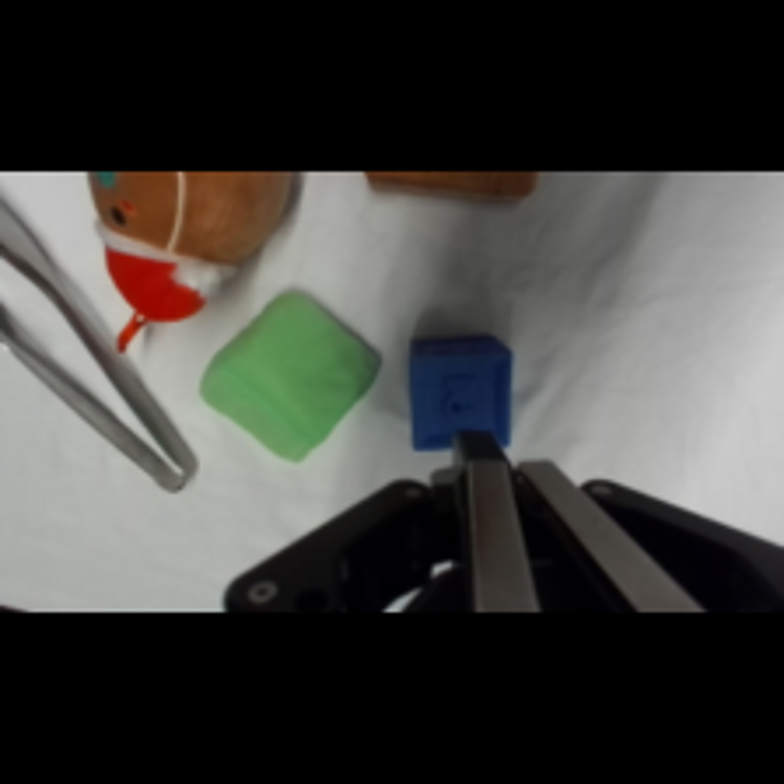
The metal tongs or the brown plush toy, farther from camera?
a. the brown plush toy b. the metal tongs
b
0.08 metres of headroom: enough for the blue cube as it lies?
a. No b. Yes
b
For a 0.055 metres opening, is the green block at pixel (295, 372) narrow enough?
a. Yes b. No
b
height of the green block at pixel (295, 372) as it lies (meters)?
0.05 metres
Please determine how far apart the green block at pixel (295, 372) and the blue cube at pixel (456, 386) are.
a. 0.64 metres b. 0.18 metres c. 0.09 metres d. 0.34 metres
c
